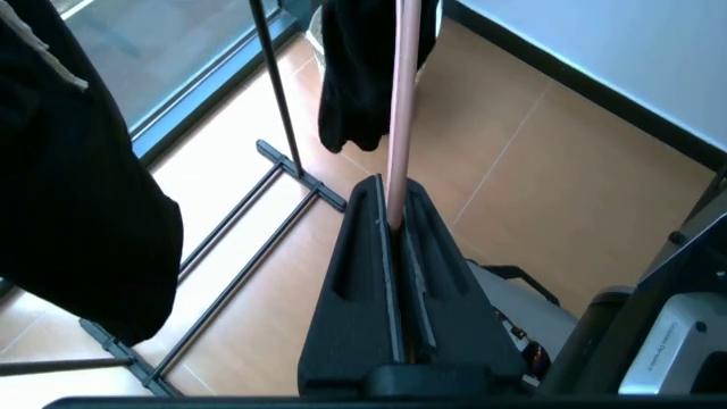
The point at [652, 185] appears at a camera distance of 1.3 meters.
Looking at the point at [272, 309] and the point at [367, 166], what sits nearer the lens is the point at [272, 309].
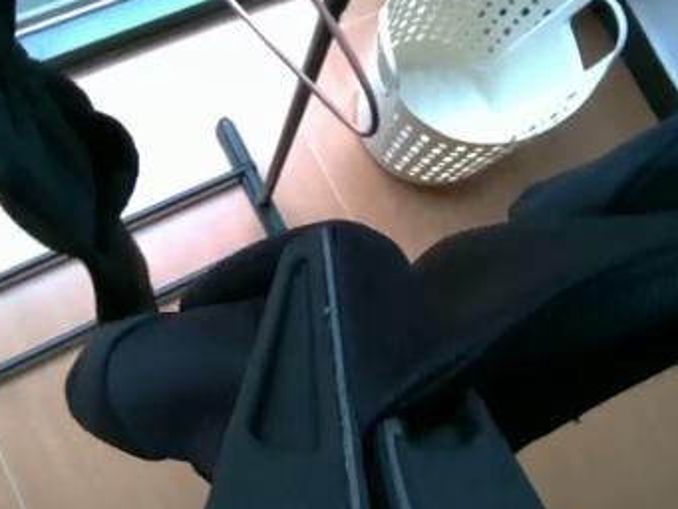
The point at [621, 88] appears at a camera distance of 1.6 meters.
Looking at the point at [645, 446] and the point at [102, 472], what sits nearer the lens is the point at [102, 472].
